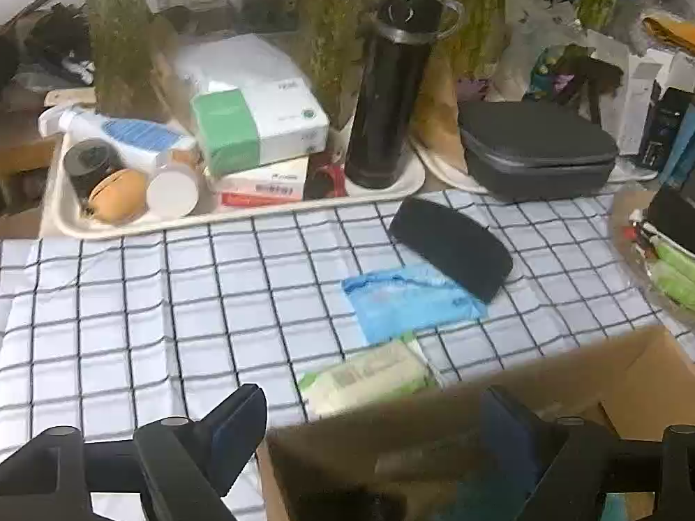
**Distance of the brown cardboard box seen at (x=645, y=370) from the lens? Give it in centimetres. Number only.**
31.0

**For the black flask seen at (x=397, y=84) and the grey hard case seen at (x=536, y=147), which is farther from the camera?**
grey hard case

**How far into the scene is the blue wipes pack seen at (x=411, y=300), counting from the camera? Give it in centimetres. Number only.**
47.9

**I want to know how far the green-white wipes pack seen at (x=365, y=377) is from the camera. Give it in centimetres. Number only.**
40.9

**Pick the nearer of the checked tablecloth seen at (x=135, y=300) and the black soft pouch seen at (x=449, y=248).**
checked tablecloth

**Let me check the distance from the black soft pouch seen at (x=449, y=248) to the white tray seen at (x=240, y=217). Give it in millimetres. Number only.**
214

